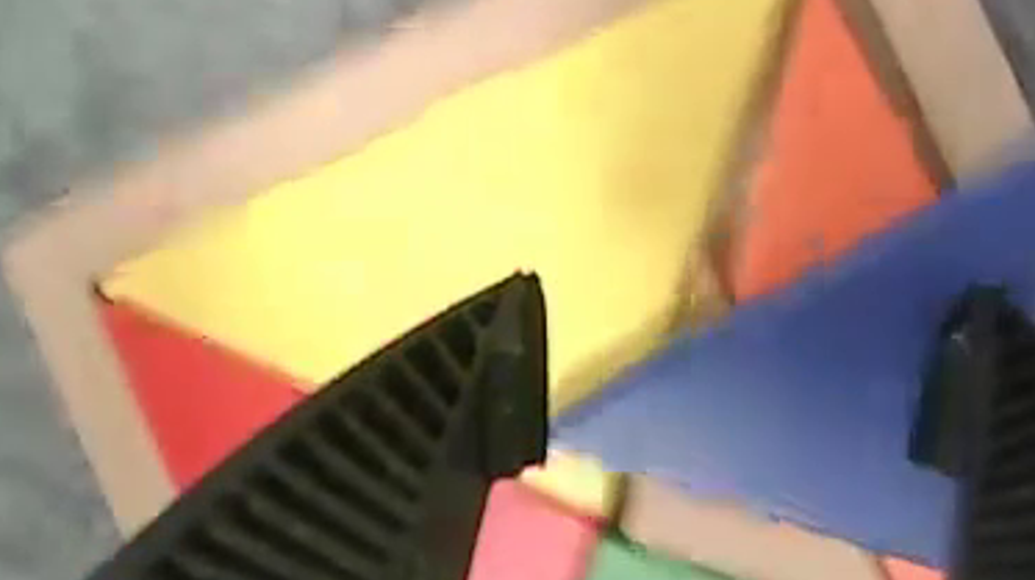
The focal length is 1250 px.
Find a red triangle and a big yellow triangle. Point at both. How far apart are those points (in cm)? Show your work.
Red triangle: pixel (203, 395), depth ~ 15.5 cm
Big yellow triangle: pixel (575, 170), depth ~ 14.2 cm
Gap in the image plane ~ 5.4 cm
Depth gap = 15.5 - 14.2 = 1.3 cm
Distance = sqrt(gap in the image plane**2 + depth gap**2) = sqrt(5.4**2 + 1.3**2) = 5.6 cm
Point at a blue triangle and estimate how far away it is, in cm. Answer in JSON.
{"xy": [778, 409], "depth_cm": 13.3}
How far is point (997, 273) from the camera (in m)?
0.128
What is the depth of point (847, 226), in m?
0.135
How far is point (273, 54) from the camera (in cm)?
16.0
